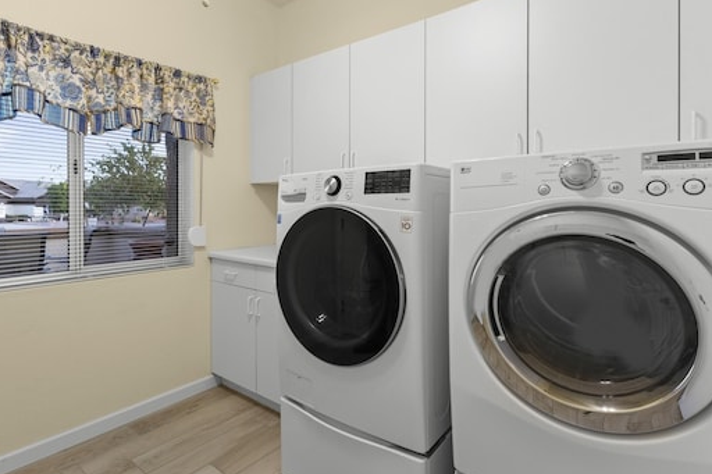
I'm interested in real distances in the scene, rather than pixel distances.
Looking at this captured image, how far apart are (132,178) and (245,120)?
2.79ft

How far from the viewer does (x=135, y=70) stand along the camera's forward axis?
1.96m

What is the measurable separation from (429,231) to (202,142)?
1.65m

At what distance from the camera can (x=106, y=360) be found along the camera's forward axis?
1.96 m

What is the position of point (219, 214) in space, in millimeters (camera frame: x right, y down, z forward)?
(-893, -148, 2473)

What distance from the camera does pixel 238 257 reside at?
2.18 metres

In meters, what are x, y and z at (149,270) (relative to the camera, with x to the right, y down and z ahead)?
(-1.17, 0.19, 2.15)

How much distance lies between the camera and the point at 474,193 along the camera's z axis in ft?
3.70

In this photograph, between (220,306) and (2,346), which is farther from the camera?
(220,306)

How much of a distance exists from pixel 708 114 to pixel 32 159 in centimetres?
263

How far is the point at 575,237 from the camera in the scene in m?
1.01

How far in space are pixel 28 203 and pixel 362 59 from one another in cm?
176

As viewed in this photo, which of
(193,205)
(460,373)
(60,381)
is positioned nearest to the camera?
(460,373)

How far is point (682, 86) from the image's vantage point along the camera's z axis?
1.33 metres

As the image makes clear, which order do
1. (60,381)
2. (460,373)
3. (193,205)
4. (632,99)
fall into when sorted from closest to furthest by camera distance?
(460,373)
(632,99)
(60,381)
(193,205)

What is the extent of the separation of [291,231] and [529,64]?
45.3 inches

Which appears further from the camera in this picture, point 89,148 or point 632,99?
point 89,148

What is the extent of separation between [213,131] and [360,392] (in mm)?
1783

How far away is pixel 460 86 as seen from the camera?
5.73ft

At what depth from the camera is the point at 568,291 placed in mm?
1065

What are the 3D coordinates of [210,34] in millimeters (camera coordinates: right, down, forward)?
(-922, -1285, 2355)

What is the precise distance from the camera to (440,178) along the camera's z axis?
138cm
